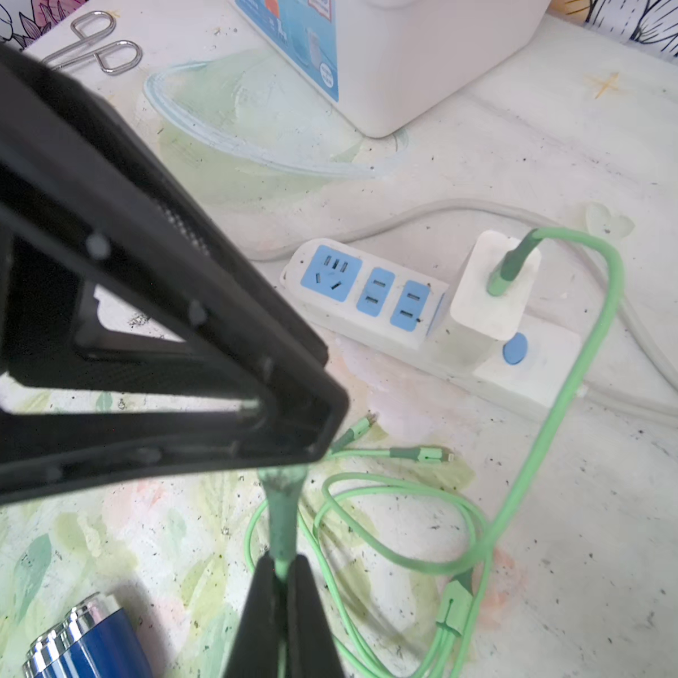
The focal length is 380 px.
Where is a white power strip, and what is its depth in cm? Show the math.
Pixel: (352, 290)
Endpoints: (291, 259), (563, 380)
Apparent span = √((563 - 291)² + (380 - 259)²) = 298 px
Real span ≈ 18.4 cm
Depth = focal length × real span / apparent span = 380 × 18.4 / 298 = 23.5 cm
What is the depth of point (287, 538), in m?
0.09
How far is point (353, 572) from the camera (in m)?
0.23
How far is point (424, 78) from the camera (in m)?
0.30
